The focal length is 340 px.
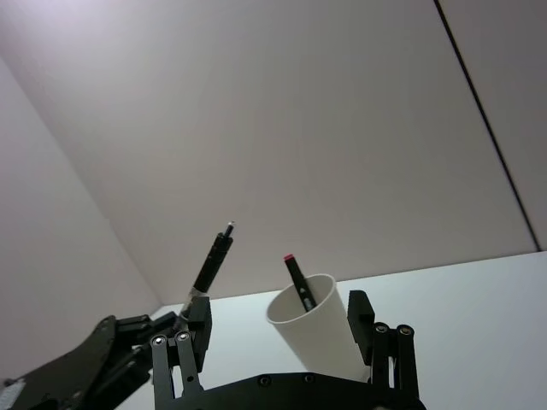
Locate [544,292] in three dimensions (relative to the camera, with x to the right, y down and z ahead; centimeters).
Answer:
(29.5, 9.4, 35.9)

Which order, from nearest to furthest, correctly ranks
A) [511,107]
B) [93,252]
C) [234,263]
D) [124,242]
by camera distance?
[511,107], [234,263], [93,252], [124,242]

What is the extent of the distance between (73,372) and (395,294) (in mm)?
414

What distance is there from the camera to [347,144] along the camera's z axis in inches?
19.35

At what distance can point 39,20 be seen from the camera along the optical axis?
0.718 meters

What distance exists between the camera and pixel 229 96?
56.3cm

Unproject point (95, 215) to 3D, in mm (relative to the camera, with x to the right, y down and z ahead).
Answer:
(-466, 27, 891)

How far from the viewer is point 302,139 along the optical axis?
528 mm

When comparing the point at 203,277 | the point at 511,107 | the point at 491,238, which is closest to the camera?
the point at 203,277

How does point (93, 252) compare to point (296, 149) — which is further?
point (93, 252)

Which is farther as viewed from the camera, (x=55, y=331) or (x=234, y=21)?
(x=55, y=331)

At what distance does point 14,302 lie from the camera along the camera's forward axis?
72.8 cm

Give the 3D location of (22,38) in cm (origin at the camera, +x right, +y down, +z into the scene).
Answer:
(-57.8, -39.1, 77.9)

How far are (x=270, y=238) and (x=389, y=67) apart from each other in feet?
1.214

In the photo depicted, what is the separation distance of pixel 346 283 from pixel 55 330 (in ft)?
2.219

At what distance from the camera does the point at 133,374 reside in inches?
9.54

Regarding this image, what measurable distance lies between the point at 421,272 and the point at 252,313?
0.340 metres

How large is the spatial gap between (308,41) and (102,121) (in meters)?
0.534

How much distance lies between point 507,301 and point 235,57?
1.610 feet

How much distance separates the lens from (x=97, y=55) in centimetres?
67.5

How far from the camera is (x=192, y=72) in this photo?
0.578 metres

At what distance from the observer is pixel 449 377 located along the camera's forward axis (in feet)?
1.079

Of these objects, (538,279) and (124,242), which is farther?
(124,242)
